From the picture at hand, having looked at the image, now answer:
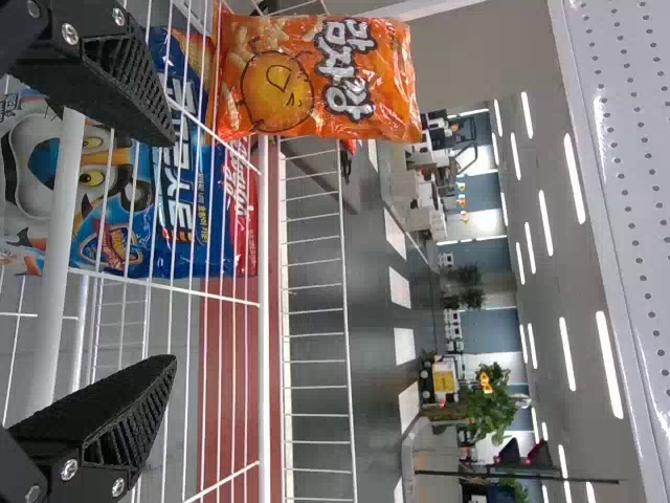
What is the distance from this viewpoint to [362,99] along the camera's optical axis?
0.436 meters

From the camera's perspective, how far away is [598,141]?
1.245 feet

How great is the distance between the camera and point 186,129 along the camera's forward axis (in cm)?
43.3

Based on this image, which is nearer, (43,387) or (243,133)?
(43,387)

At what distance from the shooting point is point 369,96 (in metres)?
0.437

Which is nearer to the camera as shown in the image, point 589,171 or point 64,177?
point 64,177

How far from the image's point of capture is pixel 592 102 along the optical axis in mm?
391

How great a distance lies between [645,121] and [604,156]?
47 millimetres

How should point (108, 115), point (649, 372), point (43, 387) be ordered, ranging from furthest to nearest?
point (649, 372) → point (43, 387) → point (108, 115)

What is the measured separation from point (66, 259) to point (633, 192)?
1.444 ft

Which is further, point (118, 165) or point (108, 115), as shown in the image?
point (118, 165)

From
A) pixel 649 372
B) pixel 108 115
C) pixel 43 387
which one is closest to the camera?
pixel 108 115

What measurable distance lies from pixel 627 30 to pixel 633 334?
0.293 m

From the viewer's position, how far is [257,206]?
0.497m

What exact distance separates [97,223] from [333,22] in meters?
0.325

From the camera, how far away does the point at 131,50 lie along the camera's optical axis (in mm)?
120

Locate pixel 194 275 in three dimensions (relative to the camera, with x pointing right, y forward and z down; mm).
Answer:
(-156, 442, 28)

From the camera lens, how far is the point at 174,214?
428mm

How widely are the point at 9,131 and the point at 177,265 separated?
0.217 metres

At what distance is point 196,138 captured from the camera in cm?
43.8

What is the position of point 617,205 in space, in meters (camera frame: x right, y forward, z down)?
(0.244, 0.360, -0.038)

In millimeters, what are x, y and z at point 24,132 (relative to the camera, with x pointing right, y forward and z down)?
(-322, 418, -119)

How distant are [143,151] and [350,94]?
221mm
